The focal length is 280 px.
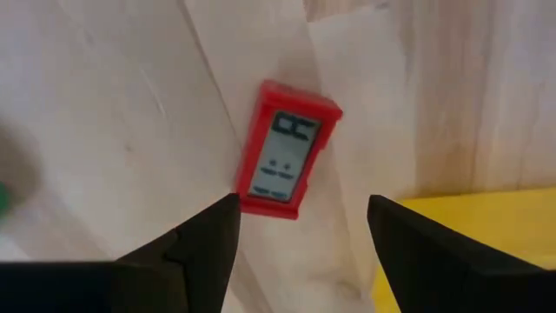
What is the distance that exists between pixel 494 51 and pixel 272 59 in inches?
4.06

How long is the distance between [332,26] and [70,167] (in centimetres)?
13.5

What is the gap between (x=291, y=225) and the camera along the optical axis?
0.556ft

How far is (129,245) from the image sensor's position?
162mm

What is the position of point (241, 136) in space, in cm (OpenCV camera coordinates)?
(-1.7, -1.0, 13.6)

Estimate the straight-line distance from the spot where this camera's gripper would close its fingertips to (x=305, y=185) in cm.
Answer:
3.3

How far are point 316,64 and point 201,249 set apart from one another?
91 mm

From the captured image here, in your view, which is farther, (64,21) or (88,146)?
(88,146)

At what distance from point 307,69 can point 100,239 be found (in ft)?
0.473

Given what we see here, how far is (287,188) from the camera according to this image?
139 millimetres

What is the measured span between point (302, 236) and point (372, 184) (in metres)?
0.052

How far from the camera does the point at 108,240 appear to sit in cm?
15.9

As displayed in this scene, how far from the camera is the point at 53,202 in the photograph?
0.142 m

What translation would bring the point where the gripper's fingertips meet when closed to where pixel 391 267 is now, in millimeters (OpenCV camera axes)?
(25, 16, -20)

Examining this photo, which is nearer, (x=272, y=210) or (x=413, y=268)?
(x=413, y=268)

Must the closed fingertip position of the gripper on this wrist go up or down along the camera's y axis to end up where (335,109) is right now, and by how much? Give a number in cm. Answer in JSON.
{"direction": "up", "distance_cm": 4.0}

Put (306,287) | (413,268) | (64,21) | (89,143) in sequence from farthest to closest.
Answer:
1. (306,287)
2. (89,143)
3. (64,21)
4. (413,268)

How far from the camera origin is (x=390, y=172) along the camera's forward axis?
0.158 meters

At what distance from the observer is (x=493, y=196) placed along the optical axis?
0.168m

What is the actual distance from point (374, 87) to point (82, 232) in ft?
0.557

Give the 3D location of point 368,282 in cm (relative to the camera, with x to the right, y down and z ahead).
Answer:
(6.6, 9.1, 20.6)

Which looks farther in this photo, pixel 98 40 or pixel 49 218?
pixel 49 218

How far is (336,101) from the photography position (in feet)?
0.437

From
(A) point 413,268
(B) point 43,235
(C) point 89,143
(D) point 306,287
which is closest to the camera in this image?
(A) point 413,268

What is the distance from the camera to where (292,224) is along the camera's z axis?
169 millimetres

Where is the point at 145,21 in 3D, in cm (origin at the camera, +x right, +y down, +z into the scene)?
(-5.1, -5.2, 10.8)

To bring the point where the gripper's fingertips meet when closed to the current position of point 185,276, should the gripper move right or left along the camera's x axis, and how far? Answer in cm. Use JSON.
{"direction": "left", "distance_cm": 3.0}
